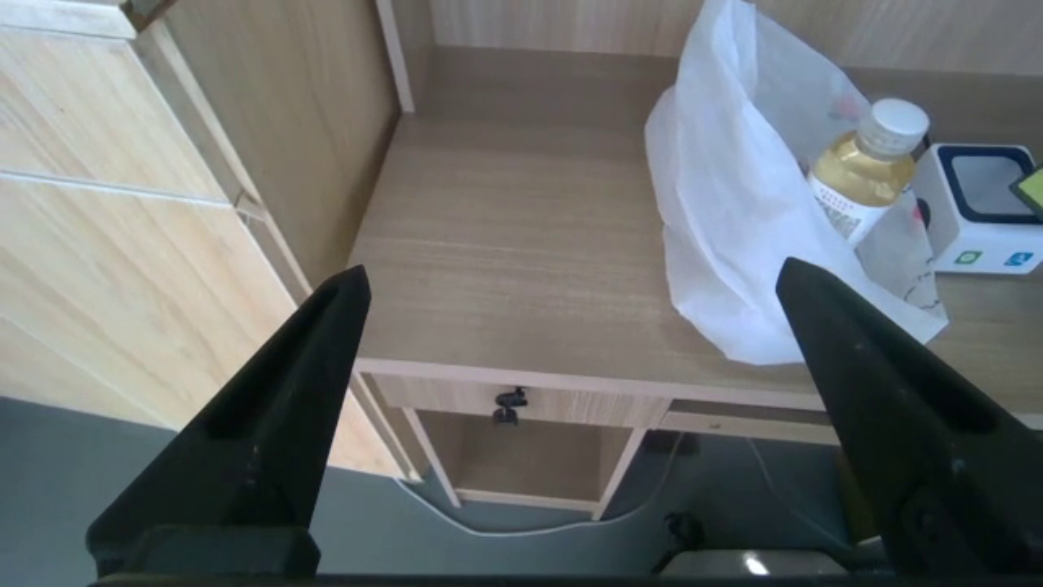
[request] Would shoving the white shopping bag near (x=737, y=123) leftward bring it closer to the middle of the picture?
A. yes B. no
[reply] A. yes
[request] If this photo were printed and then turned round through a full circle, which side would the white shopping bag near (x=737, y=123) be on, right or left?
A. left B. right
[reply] B. right
